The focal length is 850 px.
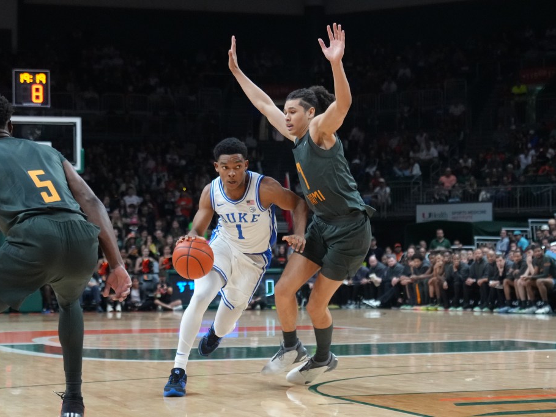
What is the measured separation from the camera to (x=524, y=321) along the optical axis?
1297 centimetres

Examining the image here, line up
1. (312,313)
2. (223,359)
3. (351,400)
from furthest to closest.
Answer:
1. (223,359)
2. (312,313)
3. (351,400)

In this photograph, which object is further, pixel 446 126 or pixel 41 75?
pixel 446 126

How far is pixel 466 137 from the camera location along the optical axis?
83.9 feet

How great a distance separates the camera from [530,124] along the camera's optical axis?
24.5 m

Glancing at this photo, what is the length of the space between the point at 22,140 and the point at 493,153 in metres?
21.0

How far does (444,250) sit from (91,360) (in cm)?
1161

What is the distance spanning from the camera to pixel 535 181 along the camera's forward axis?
2160 centimetres

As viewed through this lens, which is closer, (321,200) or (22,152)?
(22,152)

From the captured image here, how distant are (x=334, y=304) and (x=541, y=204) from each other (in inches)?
232

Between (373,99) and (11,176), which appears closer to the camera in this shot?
(11,176)

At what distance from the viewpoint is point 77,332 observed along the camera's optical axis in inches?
169

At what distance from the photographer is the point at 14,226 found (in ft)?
13.1

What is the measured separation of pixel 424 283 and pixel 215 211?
40.0ft

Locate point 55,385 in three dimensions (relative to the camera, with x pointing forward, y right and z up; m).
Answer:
(5.98, -1.57, -1.25)

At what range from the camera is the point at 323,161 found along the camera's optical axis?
5.95 metres

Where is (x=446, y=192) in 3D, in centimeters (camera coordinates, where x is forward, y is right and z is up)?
(2251, 446, 43)

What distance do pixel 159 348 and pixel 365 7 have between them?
75.8 ft

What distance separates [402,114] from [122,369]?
20.9 metres

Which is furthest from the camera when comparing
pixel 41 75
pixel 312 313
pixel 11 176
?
pixel 41 75

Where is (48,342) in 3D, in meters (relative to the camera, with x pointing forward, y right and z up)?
(9.65, -2.62, -1.53)

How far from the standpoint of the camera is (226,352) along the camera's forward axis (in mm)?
8369

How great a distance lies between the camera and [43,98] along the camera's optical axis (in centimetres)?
1356
